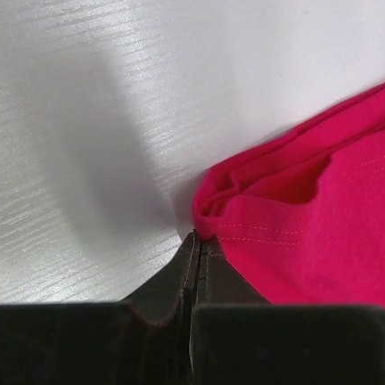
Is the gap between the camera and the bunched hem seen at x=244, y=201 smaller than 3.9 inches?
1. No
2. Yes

1

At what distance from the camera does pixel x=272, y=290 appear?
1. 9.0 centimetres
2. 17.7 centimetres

2

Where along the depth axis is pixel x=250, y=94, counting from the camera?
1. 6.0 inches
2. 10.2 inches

1

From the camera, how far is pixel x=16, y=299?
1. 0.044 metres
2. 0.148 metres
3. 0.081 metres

2

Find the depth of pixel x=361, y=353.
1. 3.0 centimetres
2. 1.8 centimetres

1

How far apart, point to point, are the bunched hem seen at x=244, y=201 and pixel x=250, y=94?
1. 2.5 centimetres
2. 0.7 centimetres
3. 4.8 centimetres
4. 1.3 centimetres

3

